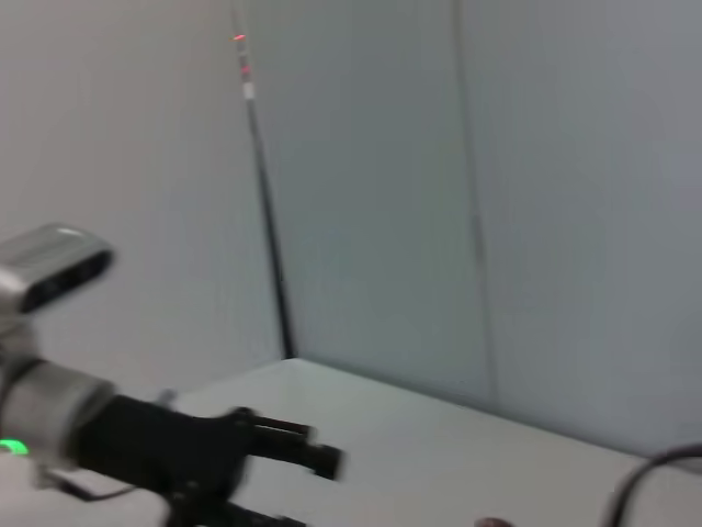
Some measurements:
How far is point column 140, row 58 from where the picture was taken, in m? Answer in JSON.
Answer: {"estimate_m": 0.807}
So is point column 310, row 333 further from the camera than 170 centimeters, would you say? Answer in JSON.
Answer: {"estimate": false}
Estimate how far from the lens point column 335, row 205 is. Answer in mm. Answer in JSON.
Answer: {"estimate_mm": 812}
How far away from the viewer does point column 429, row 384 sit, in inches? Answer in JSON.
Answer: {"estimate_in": 29.6}
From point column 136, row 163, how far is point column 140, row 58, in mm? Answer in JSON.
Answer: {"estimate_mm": 125}
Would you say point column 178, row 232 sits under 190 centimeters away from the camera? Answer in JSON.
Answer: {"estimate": true}
